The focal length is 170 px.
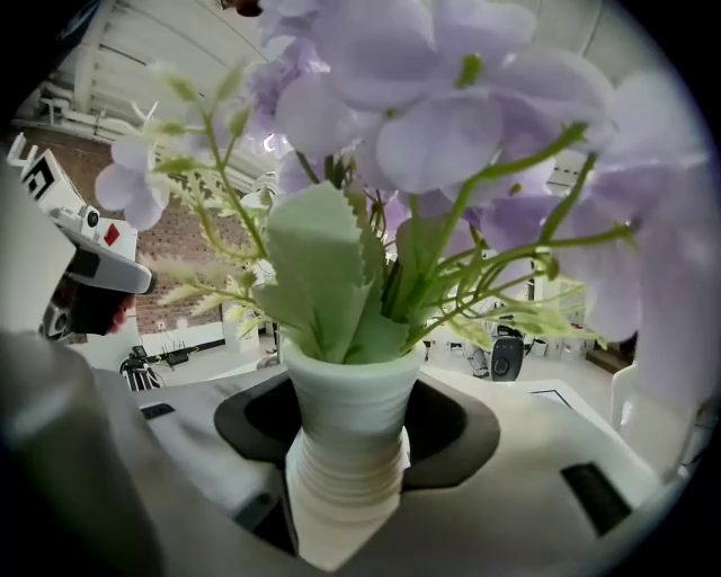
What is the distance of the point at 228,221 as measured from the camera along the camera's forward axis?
220.7 cm

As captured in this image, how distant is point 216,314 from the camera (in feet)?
6.932

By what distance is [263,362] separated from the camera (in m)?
0.387

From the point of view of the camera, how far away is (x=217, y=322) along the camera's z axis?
2.117 metres

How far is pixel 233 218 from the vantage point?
2.293 m

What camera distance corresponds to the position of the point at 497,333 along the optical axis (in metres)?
1.298

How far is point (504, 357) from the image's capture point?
3.977 ft
